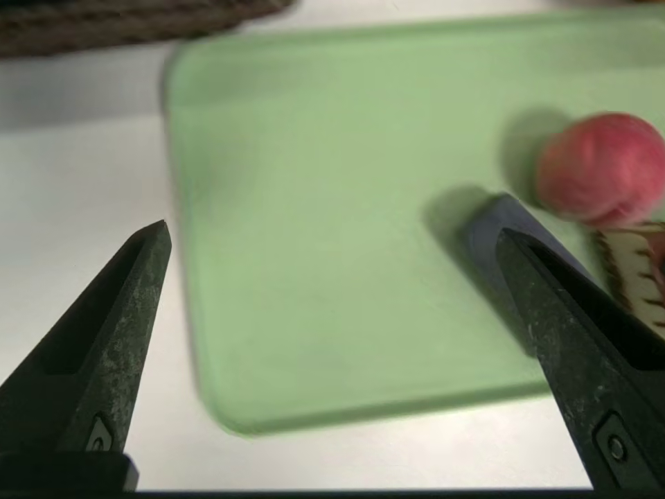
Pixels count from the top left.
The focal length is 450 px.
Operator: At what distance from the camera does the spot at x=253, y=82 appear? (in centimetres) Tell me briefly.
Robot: In camera coordinates, the spot at x=253, y=82 has a depth of 30.5cm.
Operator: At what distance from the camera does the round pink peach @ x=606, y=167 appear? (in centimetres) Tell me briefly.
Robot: In camera coordinates, the round pink peach @ x=606, y=167 has a depth of 27.1cm.
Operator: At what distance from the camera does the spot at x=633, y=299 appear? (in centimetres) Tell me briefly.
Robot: In camera coordinates, the spot at x=633, y=299 has a depth of 32.3cm.
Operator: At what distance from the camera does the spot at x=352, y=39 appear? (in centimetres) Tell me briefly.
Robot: In camera coordinates, the spot at x=352, y=39 has a depth of 31.5cm.
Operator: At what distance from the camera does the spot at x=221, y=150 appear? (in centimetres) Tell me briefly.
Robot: In camera coordinates, the spot at x=221, y=150 has a depth of 30.3cm.
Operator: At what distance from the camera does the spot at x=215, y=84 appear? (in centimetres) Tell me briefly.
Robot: In camera coordinates, the spot at x=215, y=84 has a depth of 30.1cm.
